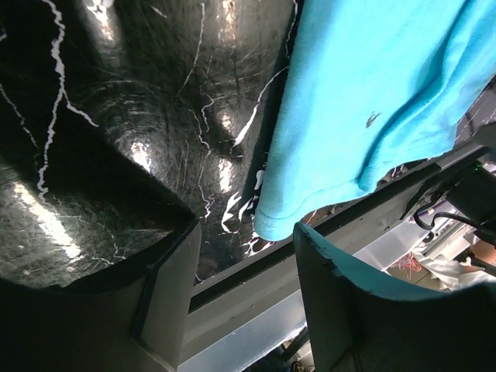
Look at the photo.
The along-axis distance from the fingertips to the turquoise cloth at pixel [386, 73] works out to 51 millimeters.
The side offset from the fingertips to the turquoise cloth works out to 66 millimeters right.
